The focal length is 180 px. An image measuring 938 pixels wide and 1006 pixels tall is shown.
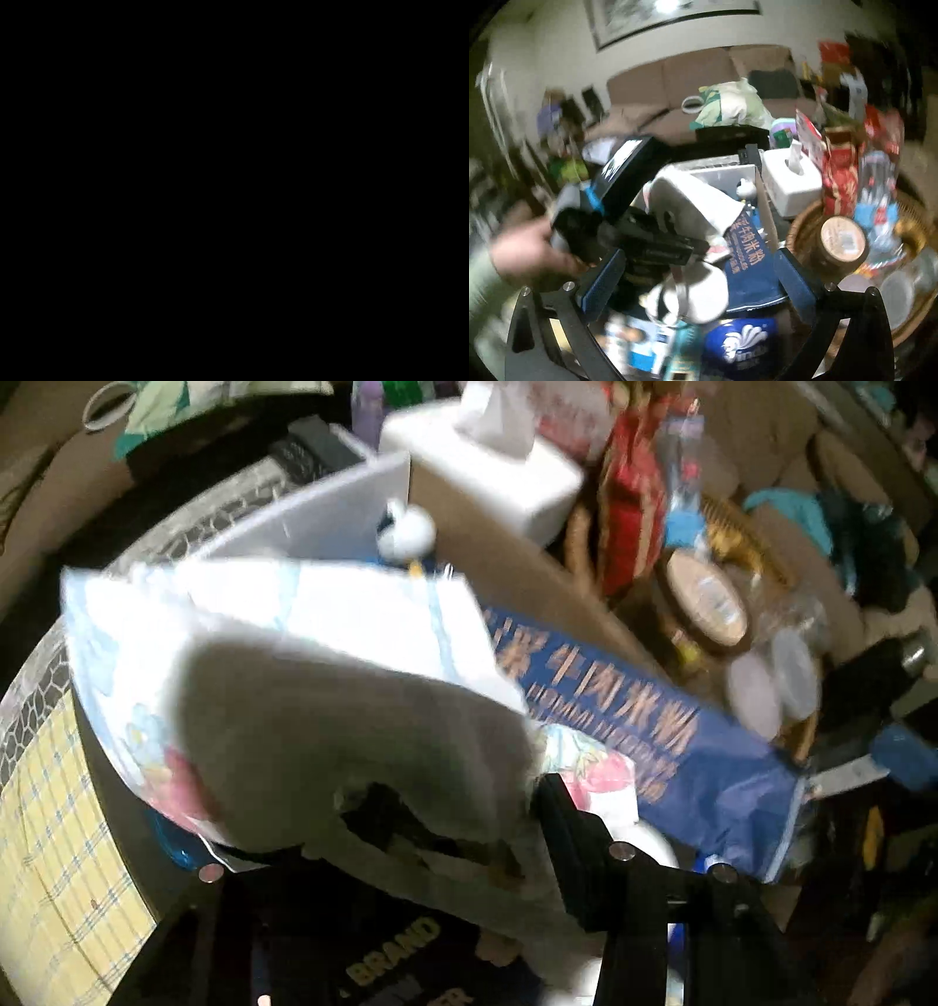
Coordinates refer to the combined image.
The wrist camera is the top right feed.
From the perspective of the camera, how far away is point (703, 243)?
219 mm

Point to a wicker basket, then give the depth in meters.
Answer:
(800, 223), 0.277 meters

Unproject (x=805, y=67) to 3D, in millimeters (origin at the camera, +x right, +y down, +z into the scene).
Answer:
(1033, -1241, 1206)

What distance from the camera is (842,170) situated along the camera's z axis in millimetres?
248

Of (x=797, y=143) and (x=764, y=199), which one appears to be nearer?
(x=764, y=199)

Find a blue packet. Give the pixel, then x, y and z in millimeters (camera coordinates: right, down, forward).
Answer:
(748,258), at (56, 74, 196)

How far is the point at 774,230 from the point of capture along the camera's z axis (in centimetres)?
23.3

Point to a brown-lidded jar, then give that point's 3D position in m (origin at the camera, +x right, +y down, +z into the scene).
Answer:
(844, 237), at (0.206, 0.061, 0.190)

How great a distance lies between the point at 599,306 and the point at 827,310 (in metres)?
0.11

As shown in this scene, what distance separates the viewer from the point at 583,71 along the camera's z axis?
128.4 cm

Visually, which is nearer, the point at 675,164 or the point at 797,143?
the point at 797,143

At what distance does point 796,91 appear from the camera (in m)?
1.10

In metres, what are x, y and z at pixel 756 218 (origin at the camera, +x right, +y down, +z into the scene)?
(0.111, 0.048, 0.343)

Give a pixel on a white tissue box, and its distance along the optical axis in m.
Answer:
(791,179), 0.331 m

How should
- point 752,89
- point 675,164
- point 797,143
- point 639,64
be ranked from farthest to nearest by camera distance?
point 639,64 > point 752,89 > point 675,164 > point 797,143

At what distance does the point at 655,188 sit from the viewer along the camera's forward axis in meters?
0.25

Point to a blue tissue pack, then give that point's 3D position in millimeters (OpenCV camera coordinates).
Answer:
(738,340), at (41, 152, 140)

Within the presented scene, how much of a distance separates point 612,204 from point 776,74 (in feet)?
4.87

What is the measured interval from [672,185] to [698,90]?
54.28 inches

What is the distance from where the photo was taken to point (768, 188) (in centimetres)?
40.2

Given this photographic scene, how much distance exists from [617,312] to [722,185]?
316mm

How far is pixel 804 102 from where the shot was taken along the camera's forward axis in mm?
1032
